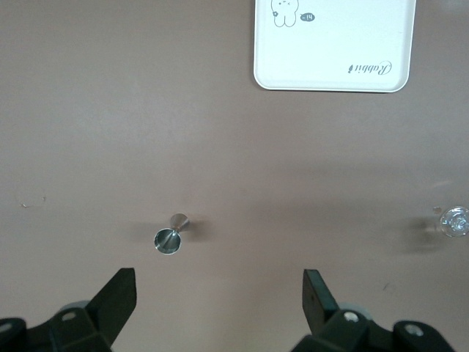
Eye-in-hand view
Please report the left/right offset of the small metal jigger @ (168,237) from the gripper. [millimeters] Just the number. Count right as positive. -112
How much more must the gripper move forward for its fingers to be level with the small metal jigger @ (168,237), in millimeters? Just the number. 338
